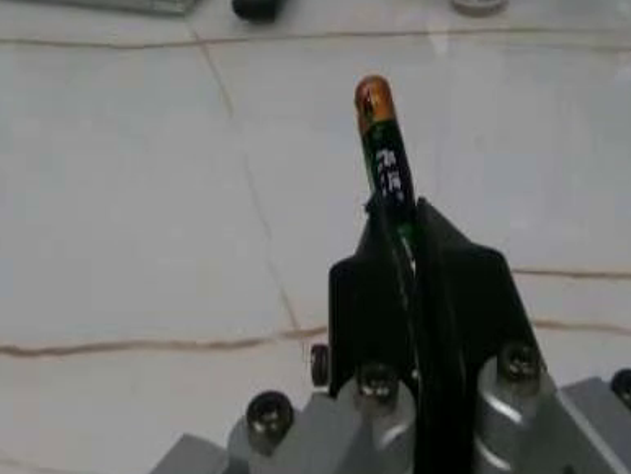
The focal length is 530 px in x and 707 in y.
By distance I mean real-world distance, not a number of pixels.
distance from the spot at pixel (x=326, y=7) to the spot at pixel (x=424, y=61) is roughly 0.133 m
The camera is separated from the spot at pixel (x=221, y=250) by 0.331 m.
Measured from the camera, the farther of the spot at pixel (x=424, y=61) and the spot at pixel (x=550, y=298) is the spot at pixel (x=424, y=61).
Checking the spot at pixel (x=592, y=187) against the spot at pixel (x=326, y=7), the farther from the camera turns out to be the spot at pixel (x=326, y=7).
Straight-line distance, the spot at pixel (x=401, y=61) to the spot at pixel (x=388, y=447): 0.383 m.
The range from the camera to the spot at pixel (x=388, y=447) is 0.084 m.
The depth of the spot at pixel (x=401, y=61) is 0.438 m.
